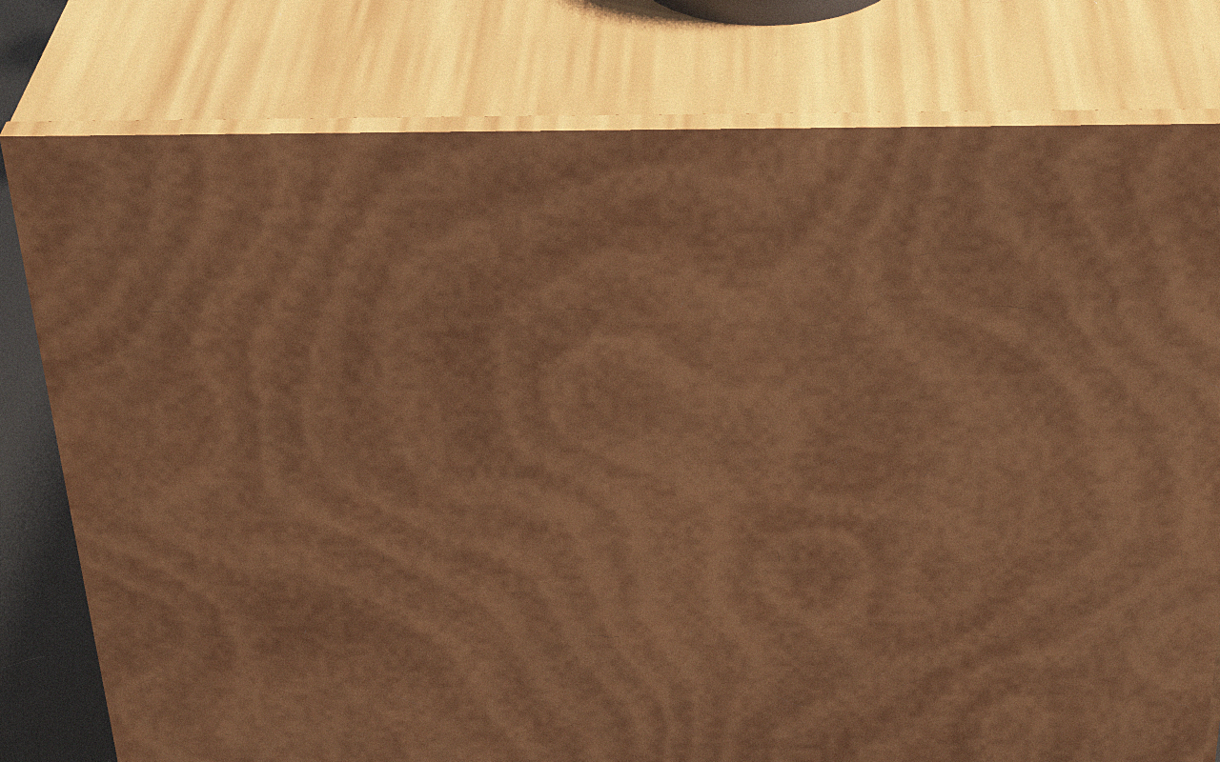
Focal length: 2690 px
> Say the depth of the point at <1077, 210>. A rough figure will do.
58 cm
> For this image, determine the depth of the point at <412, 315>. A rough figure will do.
60 cm
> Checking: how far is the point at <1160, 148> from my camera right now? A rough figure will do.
57 cm
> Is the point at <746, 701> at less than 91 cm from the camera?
yes
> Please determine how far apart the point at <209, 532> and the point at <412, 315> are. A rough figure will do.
8 cm
